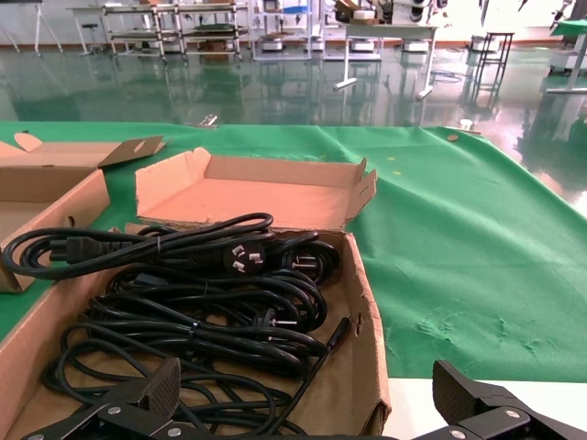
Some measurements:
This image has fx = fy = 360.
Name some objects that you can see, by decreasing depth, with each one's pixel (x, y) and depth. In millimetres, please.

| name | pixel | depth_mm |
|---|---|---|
| black metal stool | [93, 49] | 4698 |
| metal rack cart | [158, 35] | 4287 |
| metal rack cart | [327, 32] | 4221 |
| metal rack cart | [260, 38] | 4183 |
| metal rack cart | [230, 32] | 4083 |
| white workbench | [352, 31] | 2916 |
| open cardboard box | [43, 184] | 467 |
| open cardboard box | [348, 394] | 241 |
| white workbench | [414, 414] | 232 |

